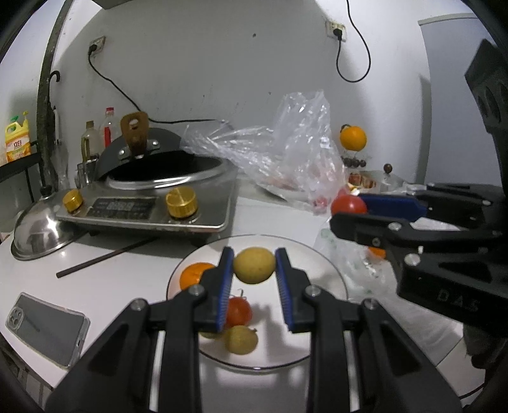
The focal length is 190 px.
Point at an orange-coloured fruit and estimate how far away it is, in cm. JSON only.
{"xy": [191, 275], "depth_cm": 16.1}
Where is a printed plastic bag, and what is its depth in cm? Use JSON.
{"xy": [293, 159], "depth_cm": 39.0}
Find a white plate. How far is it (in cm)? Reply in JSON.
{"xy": [279, 347], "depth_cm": 13.1}
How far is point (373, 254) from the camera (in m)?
0.240
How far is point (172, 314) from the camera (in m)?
0.061
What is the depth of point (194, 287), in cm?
7.8
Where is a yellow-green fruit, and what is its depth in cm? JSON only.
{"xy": [254, 264], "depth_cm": 10.5}
